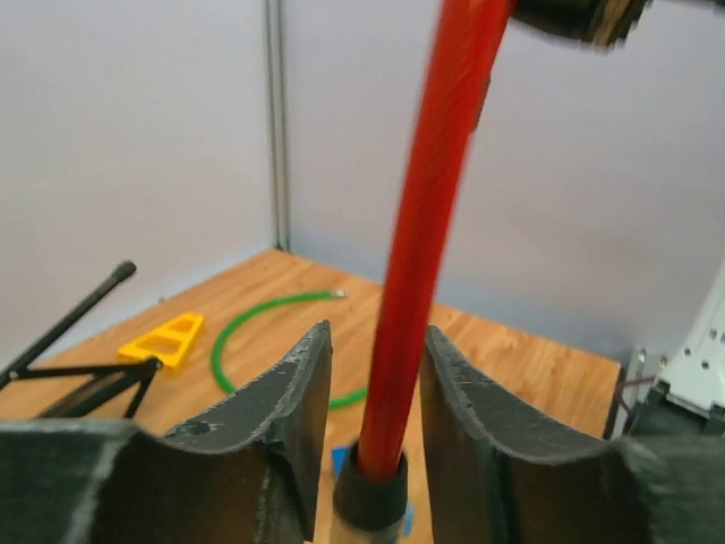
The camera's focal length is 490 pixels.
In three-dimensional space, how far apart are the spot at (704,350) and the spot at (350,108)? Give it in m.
About 0.674 meters, straight-line.
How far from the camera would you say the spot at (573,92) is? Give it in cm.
That's 68.3 centimeters.
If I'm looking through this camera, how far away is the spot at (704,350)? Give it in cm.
Roughly 44.3 centimeters from the viewpoint.
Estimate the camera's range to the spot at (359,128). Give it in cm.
Roughly 89.8 centimeters from the viewpoint.
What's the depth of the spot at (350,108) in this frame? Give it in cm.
The depth is 89.1 centimeters.
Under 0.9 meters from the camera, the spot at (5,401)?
yes
